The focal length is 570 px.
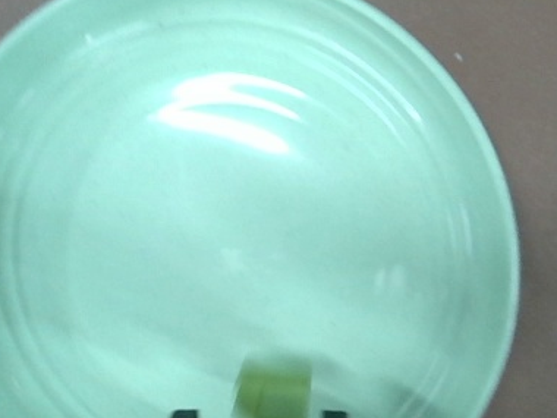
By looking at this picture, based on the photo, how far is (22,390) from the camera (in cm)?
21.0

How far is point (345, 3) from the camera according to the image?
0.173m

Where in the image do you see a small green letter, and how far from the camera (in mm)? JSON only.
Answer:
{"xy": [271, 396], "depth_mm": 200}

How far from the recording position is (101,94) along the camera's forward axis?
0.203 meters

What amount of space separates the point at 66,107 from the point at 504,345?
0.168 metres

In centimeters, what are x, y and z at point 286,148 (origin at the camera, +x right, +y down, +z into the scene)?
(0.3, -2.1, 20.2)

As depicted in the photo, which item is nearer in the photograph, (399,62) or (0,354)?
(399,62)

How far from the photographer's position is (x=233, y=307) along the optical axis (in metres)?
0.209

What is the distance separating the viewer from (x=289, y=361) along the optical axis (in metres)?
0.208

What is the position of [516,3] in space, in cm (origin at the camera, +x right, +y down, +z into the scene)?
(7.9, -6.8, 19.0)

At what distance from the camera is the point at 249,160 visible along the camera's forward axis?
204 mm

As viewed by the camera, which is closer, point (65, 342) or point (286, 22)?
point (286, 22)

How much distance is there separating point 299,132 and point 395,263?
5.7 centimetres

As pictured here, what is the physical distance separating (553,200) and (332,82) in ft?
0.284

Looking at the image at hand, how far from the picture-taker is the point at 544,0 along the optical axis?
0.188 metres

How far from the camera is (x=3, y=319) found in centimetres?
21.0

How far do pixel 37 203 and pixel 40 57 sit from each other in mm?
52

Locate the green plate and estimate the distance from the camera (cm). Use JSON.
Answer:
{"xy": [40, 154], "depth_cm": 20.7}
